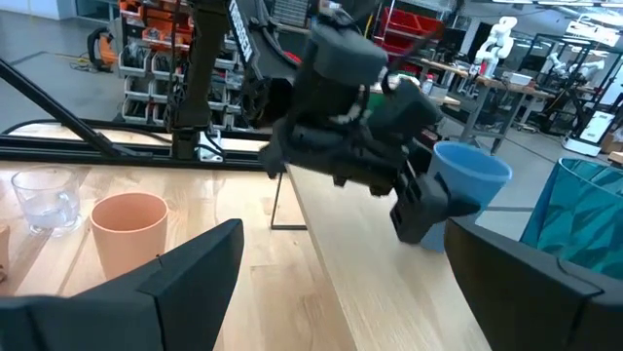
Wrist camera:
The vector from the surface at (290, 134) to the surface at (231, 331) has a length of 10.3 inches.
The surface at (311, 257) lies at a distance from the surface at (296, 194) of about 6.1 inches.
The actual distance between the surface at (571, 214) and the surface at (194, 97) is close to 23.2 inches.
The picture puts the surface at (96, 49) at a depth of 147.4 inches.
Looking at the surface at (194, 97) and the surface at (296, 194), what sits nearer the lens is the surface at (296, 194).
